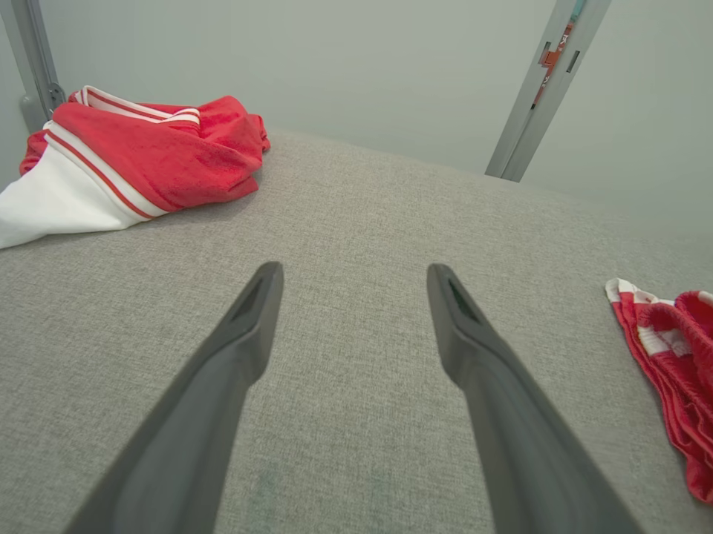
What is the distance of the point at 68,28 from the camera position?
2.249 feet

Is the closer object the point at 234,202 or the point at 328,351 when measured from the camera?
the point at 328,351

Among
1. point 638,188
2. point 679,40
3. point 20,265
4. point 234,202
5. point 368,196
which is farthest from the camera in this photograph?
point 638,188

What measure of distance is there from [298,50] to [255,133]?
0.440m

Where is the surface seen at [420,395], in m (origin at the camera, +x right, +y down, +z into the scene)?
(0.034, 0.068, 0.194)

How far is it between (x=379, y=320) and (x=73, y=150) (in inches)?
9.42

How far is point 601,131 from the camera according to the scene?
26.09 inches

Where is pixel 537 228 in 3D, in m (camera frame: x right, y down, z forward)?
(0.171, -0.037, 0.344)

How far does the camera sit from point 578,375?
219mm

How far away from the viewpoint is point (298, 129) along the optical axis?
0.744 metres

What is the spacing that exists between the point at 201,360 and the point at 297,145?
374 millimetres

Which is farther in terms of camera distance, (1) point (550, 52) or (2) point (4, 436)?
(1) point (550, 52)

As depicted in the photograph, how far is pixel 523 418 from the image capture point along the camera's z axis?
0.063 meters

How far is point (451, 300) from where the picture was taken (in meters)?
0.089

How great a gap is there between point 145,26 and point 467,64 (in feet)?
2.048

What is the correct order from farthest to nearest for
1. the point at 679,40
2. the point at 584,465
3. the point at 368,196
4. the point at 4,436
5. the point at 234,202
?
the point at 679,40
the point at 368,196
the point at 234,202
the point at 4,436
the point at 584,465

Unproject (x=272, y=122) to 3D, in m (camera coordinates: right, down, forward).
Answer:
(-0.177, -0.308, 0.744)

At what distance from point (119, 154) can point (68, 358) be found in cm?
13.7

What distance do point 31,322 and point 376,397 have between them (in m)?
0.192

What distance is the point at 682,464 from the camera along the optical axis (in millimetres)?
191

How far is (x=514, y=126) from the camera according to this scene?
68.1 centimetres

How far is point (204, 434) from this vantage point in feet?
0.207

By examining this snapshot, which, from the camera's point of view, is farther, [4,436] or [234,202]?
[234,202]
